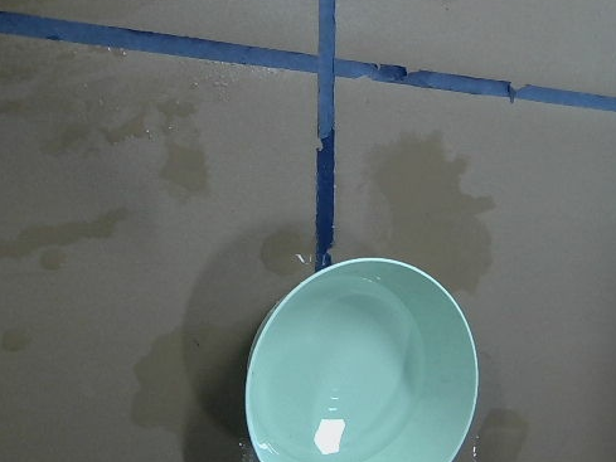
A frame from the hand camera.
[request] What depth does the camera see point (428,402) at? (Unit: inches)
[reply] 12 in
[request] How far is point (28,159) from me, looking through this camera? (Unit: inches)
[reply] 11 in
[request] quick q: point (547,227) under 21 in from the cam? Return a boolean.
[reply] true
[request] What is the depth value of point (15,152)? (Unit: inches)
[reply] 10 in
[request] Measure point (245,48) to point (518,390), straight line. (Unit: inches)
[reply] 10 in
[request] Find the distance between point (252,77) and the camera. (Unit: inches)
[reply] 12 in
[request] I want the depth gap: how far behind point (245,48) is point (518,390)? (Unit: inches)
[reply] 2 in
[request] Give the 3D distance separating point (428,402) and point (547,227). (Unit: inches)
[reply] 5 in
